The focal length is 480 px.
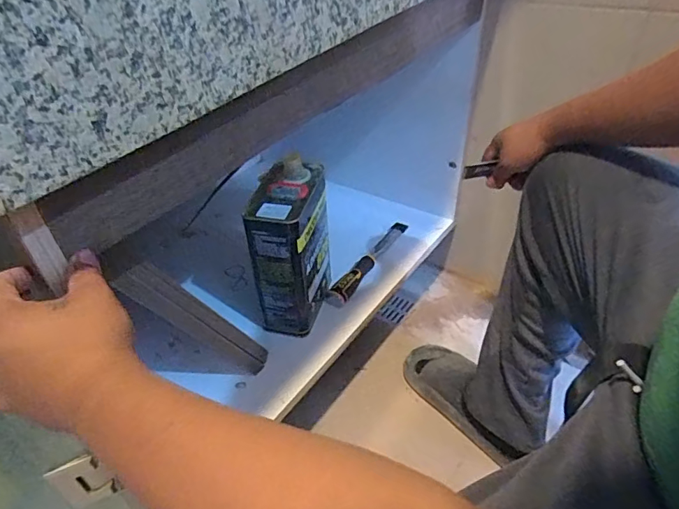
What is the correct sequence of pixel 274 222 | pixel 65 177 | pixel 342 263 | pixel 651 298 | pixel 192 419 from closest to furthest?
pixel 192 419
pixel 65 177
pixel 651 298
pixel 274 222
pixel 342 263

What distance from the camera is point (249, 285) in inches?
37.93

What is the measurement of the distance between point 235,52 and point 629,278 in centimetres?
40.6

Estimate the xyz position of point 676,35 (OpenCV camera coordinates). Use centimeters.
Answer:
(46.4, -30.2, 70.9)

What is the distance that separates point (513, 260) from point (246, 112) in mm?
443

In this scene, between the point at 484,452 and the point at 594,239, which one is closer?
the point at 594,239

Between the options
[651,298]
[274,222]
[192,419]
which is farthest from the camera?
[274,222]

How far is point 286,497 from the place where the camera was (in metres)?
0.208

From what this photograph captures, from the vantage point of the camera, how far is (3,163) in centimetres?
25.7

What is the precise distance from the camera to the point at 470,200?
1.135m

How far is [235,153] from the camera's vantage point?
0.454 metres

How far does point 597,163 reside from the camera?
556 mm

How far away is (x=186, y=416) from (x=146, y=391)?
0.102ft

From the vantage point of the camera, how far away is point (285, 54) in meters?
0.416

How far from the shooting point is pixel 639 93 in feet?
1.613

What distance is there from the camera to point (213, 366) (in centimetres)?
79.6

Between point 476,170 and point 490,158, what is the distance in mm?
28

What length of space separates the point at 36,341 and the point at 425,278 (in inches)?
38.16

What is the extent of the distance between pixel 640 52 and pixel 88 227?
79.9 cm

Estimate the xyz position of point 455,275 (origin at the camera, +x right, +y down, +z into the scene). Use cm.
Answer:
(27.9, 5.4, 119.1)

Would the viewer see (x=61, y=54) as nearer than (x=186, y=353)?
Yes

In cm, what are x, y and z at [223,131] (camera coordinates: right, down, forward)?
(-10.6, -11.0, 42.8)

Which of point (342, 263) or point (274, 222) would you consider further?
point (342, 263)
